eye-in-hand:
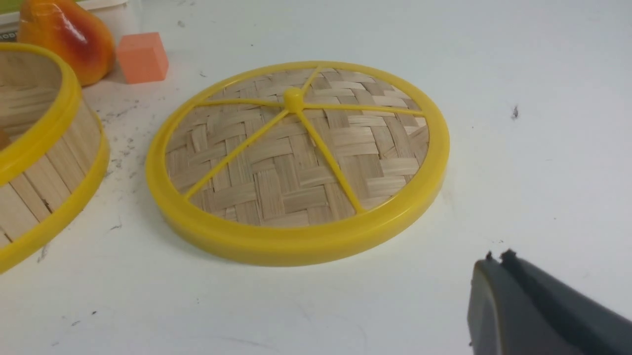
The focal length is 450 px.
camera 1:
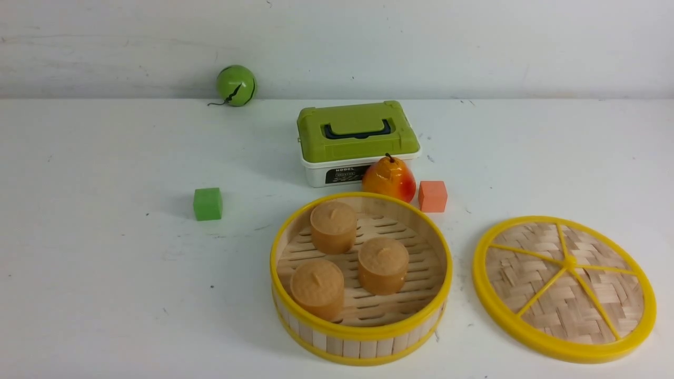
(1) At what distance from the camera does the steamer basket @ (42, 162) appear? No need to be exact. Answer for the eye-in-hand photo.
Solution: The steamer basket @ (42, 162) sits about 285 millimetres away.
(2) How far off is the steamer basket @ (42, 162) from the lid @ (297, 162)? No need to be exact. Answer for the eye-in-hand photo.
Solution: Roughly 162 millimetres.
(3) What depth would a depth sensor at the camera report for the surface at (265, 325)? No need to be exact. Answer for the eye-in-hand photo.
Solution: 246 millimetres from the camera.
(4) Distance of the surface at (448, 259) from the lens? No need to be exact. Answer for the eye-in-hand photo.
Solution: Close to 268 millimetres.
